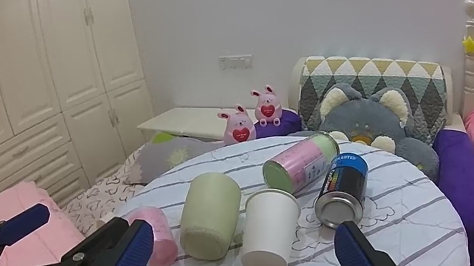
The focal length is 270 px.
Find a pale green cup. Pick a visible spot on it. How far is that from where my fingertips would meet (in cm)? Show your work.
Where the fingertips would meet: pixel (244, 227), depth ≈ 12.9 cm
Pale green cup: pixel (211, 205), depth ≈ 32.5 cm
Forward = object depth - fingertip depth = 32.5 - 12.9 = 19.6 cm
Right of the fingertips ≈ -3.9 cm
Down from the fingertips ≈ 2.8 cm
Distance = sqrt(forward^2 + right^2 + down^2) = sqrt(19.6^2 + (-3.9)^2 + 2.8^2) = 20.2 cm
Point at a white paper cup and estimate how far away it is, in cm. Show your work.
Position in the image: (272, 209)
Edges: (244, 229), (295, 234)
Span in pixels = sqrt((295 - 244)^2 + (234 - 229)^2) = 51 px
Actual span ≈ 5.8 cm
Distance from the camera = focal length * actual span / span in pixels = 270 * 5.8 / 51 = 30.7 cm
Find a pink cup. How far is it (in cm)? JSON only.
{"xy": [165, 251], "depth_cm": 30.5}
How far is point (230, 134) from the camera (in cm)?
89.9
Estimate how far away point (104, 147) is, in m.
1.846
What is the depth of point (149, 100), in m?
2.118
